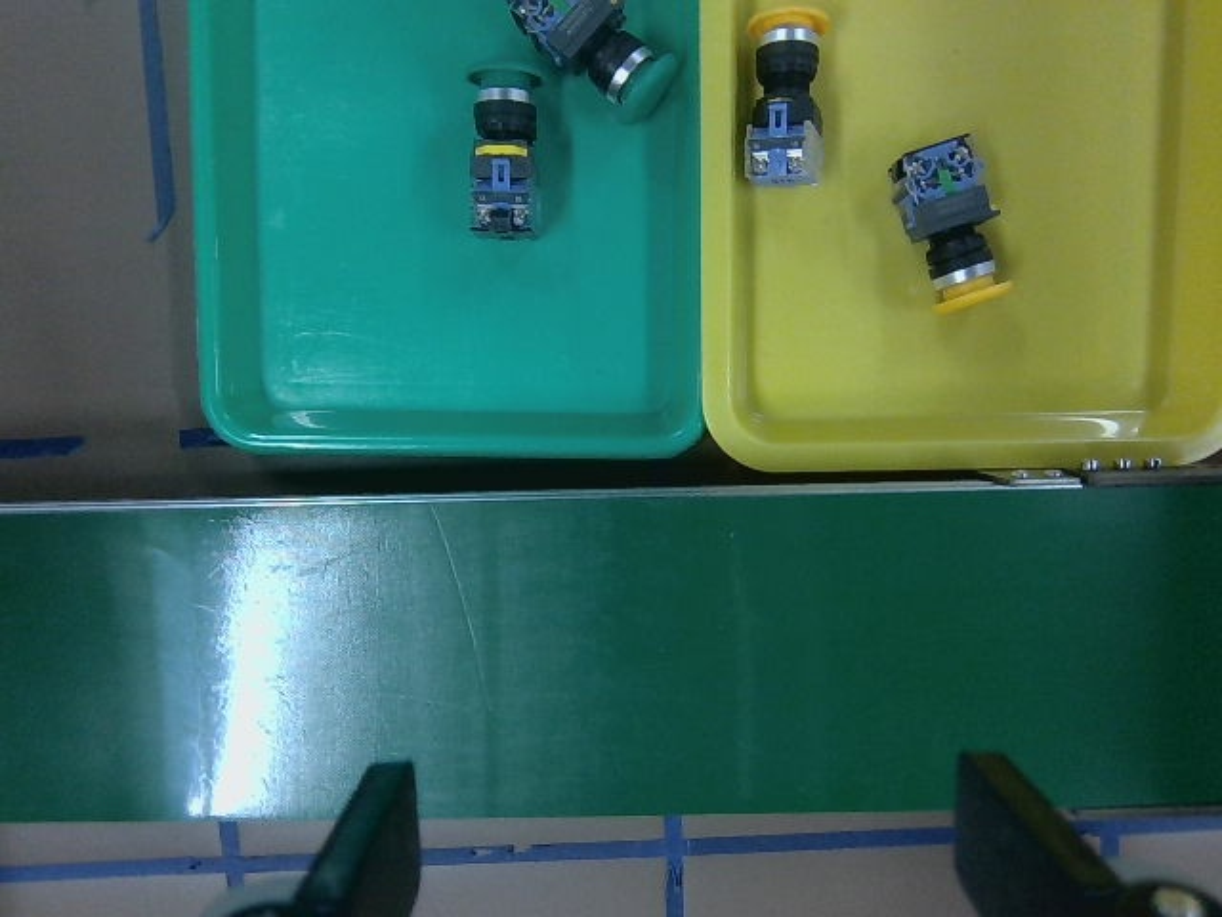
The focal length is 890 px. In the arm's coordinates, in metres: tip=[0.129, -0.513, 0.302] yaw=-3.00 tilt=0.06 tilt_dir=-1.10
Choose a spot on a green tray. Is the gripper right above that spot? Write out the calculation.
Green tray: at (367, 329)
Where the gripper would land: (655, 562)
Error right in the picture ~ -0.144 m
Error up in the picture ~ 0.112 m
Picture right, in the arm's axes = (cos(yaw), sin(yaw)) = (cos(-3.00), sin(-3.00)) = (-0.990, -0.141)
Picture up, in the arm's axes = (-sin(yaw), cos(yaw)) = (0.141, -0.990)
Move = error right * picture right + error up * picture up = -0.144 * (-0.990, -0.141) + 0.112 * (0.141, -0.990) = (0.158, -0.091) m
New position = tip + move = (0.129, -0.513) + (0.158, -0.091) = (0.287, -0.604) m
Distance to move = sqrt(0.158**2 + (-0.091)**2) = 0.182 m
Lined up (within 0.02 m)? 0.182 >= 0.02, so no
